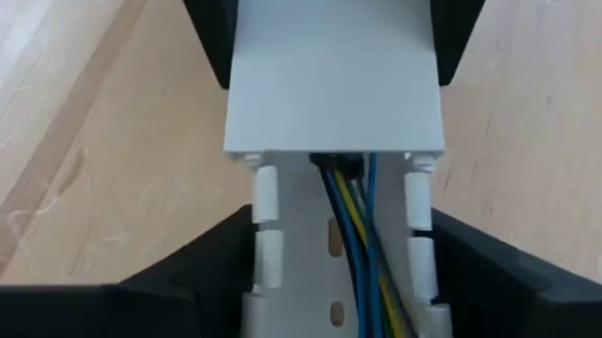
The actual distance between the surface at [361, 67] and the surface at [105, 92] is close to 4.5 inches.
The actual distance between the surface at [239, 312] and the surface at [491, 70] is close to 5.5 inches.
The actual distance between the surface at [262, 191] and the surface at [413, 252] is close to 1.6 inches.
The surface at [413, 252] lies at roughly 3.4 inches from the camera.
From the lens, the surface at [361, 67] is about 3.5 inches away.
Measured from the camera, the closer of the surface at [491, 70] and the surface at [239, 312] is the surface at [239, 312].
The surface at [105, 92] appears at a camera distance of 5.8 inches.
